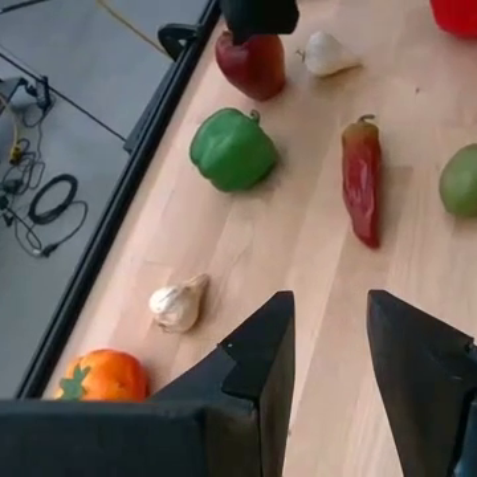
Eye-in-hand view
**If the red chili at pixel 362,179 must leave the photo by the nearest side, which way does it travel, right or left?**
Right

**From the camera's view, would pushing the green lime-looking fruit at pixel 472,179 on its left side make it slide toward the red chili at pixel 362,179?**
No

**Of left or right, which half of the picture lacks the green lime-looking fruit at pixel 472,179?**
Left

